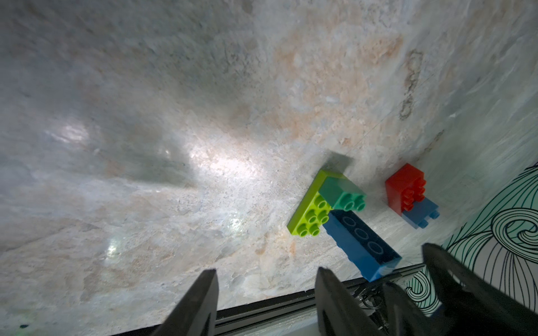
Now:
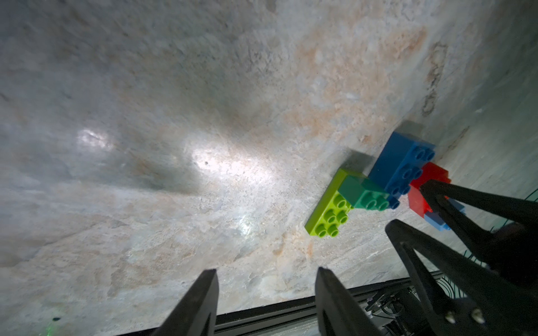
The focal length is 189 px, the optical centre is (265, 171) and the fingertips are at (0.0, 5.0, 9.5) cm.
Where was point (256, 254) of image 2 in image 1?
[238, 254]
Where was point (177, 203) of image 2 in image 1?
[153, 205]
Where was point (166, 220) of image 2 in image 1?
[142, 222]
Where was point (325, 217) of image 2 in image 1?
[306, 217]
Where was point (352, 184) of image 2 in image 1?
[332, 185]
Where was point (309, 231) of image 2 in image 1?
[291, 231]
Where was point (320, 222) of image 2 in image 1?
[302, 222]
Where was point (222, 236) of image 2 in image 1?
[203, 237]
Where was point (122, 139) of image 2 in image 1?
[90, 140]
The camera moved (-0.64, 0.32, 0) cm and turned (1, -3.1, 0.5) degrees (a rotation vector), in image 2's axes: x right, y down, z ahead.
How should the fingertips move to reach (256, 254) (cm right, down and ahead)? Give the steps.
Match in image 1: (238, 254)
Lens distortion: small
Corrected for the turn = (238, 254) rotated by (-1, 3.1, -0.5) degrees = (249, 258)
Parallax in x = 249 - 256 = -7 px, too small to triangulate
Depth ≈ 17.2 cm
Right of the camera ≈ -0.8 cm
Down from the camera ≈ 7.1 cm
Offset = (right, down, depth) - fingertips = (-0.8, 7.1, 17.2) - (0.0, 5.0, 9.5) = (-0.8, 2.1, 7.7) cm
Would the fingertips close on that exact spot? no
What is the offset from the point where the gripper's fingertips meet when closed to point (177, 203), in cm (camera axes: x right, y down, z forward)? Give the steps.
Match in image 1: (153, 205)
Lens distortion: small
Corrected for the turn = (153, 205) rotated by (-1, 3.1, -0.5) degrees = (166, 208)
Parallax in x = 166 - 177 = -11 px
Pixels from centre = 166 - 265 = -99 px
Depth = (focal length · move right - pixels from centre · move ahead) / parallax = (189 · (-0.64) - (-99) · 0) / (-11) = (-120.96 - 0) / (-11) = -120.96 / (-11) = 11.0 cm
Right of the camera = (x - centre x) · depth / focal length = (177 - 265) · 11.0 / 189 = -5.1 cm
Down from the camera = (y - centre y) · depth / focal length = (203 - 171) · 11.0 / 189 = 1.9 cm
Offset = (right, down, depth) - fingertips = (-5.1, 1.9, 11.0) - (0.0, 5.0, 9.5) = (-5.1, -3.1, 1.5) cm
Would the fingertips close on that exact spot? no
